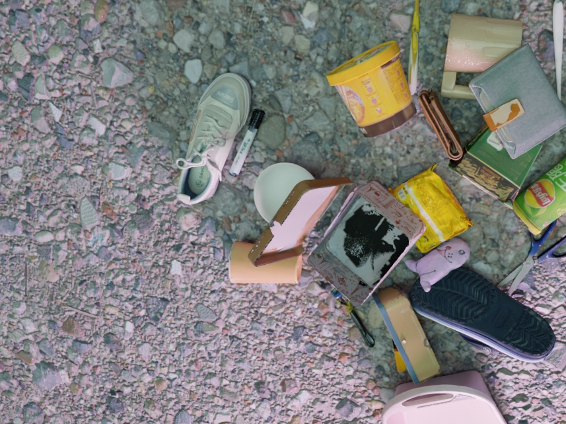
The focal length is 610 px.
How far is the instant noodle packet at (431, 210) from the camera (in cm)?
102.4
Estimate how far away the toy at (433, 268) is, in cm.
103.5
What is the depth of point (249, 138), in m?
1.053
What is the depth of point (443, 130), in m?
0.903
